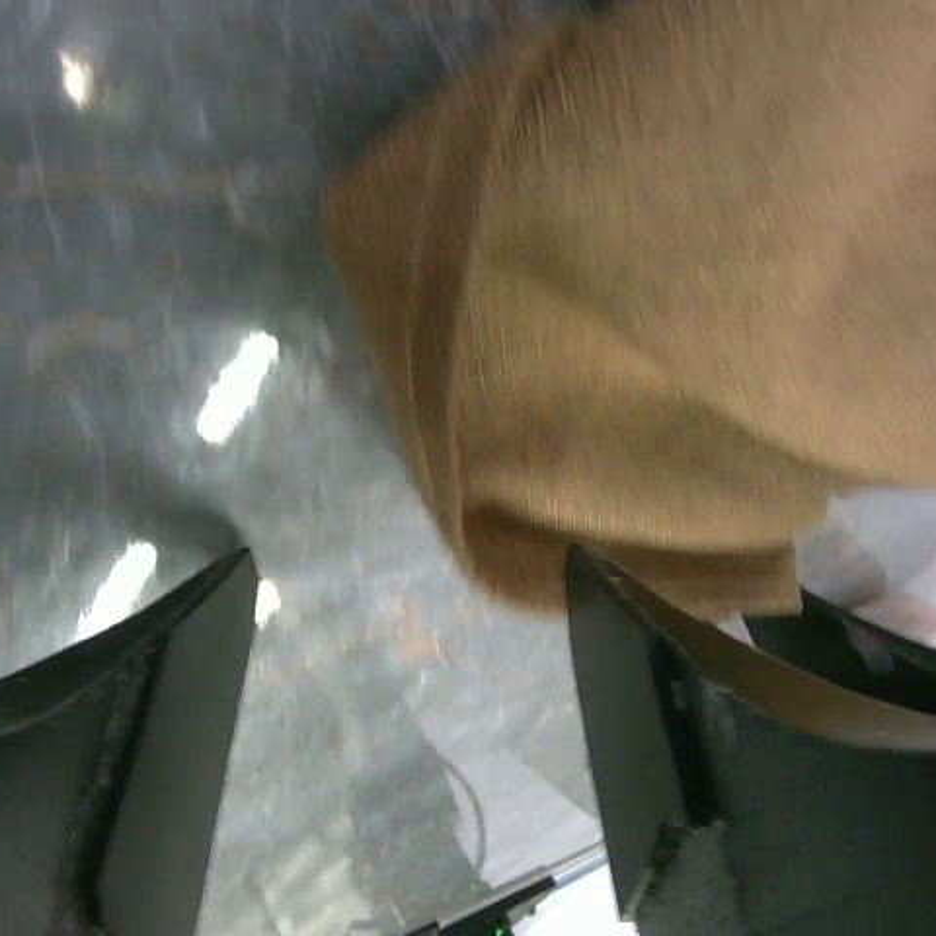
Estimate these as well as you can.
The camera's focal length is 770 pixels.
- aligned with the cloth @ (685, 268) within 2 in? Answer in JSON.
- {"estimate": false}
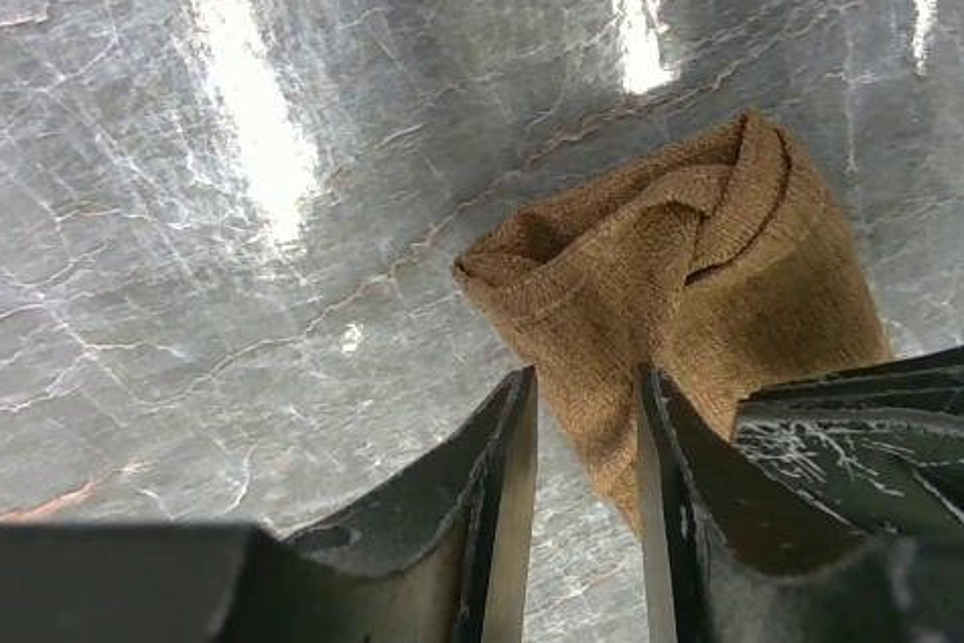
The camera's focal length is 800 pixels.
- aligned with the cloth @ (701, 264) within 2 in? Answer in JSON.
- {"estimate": true}
